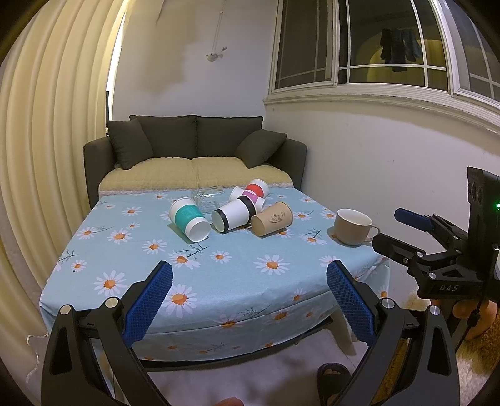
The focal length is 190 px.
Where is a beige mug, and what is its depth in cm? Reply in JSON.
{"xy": [353, 226], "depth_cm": 41.5}
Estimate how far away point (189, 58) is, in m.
1.210
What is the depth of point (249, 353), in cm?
39.4
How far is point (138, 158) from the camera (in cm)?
105.6
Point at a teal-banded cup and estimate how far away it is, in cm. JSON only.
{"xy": [184, 213], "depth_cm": 40.2}
